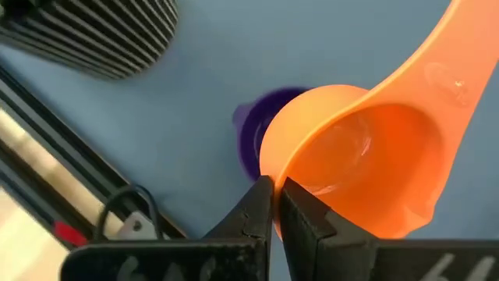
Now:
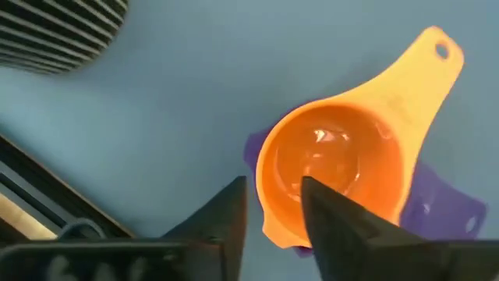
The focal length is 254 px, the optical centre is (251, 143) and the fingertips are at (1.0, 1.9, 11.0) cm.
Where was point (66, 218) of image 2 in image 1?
[110, 189]
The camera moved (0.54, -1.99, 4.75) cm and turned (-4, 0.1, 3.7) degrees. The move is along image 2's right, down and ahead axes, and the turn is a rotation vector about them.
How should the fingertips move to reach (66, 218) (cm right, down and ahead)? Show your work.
Same point in image 1: (110, 189)
Lens distortion: small
Corrected for the turn = (110, 189) rotated by (4, -0.1, -3.7) degrees = (114, 180)
Shift in x = 114 - 66 = 48 px
Pixels from centre = 114 - 251 = -137 px
Depth = (focal length · move right - pixels from centre · move ahead) / shift = (254 · 0.54 - (-137) · 4.75) / 48 = (137.16 - (-650.75)) / 48 = 787.91 / 48 = 16.4 cm
Right of the camera ≈ -12.1 cm
Down from the camera ≈ 4.9 cm
Offset = (right, down, depth) - fingertips = (-12.1, 4.9, 16.4) - (1.0, 1.9, 11.0) = (-13.1, 3.0, 5.4) cm
Between the fingers? no
